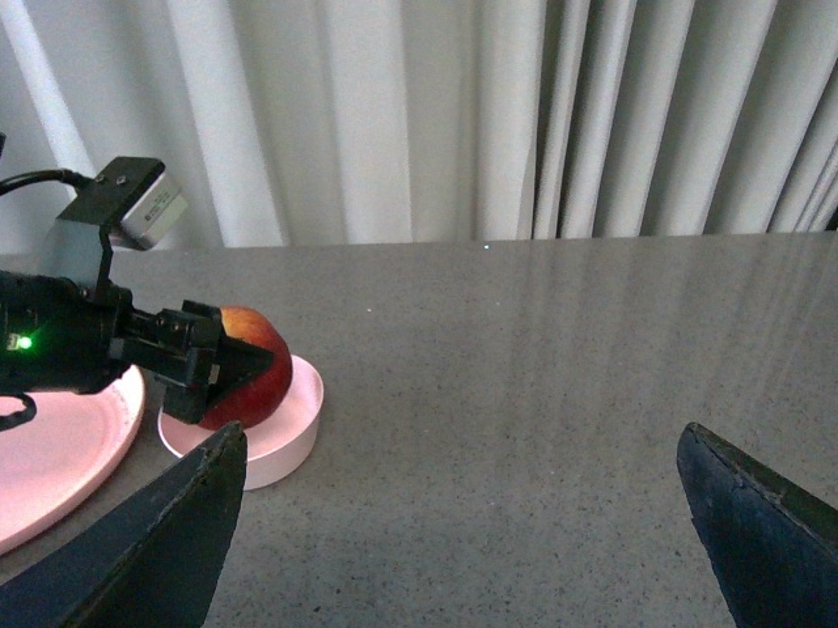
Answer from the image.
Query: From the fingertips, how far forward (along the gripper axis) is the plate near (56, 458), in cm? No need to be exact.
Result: 21 cm
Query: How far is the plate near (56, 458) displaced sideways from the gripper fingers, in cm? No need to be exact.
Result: 28 cm left
